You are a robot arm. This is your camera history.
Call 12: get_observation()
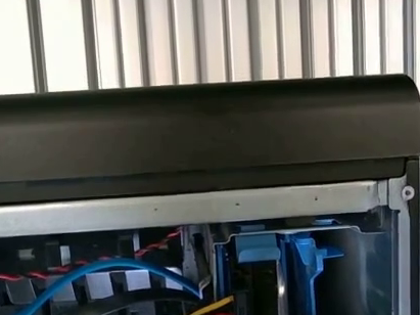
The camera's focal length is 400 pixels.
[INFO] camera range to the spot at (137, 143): 14 cm.
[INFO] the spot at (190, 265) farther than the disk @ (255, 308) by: 6 cm.
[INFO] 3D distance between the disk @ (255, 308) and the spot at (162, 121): 8 cm.
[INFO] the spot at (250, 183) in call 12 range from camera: 14 cm.
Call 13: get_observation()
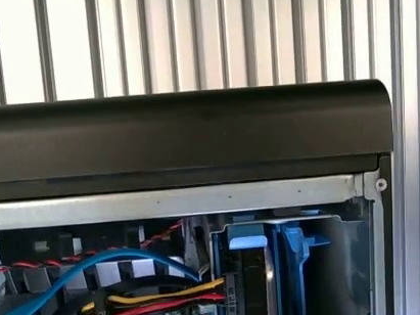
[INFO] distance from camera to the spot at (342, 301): 21 cm.
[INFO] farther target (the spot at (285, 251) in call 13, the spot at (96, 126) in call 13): The spot at (285, 251) in call 13.
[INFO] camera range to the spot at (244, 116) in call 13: 16 cm.
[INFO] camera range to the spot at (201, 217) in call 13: 22 cm.
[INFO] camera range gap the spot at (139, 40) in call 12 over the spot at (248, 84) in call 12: 16 cm.
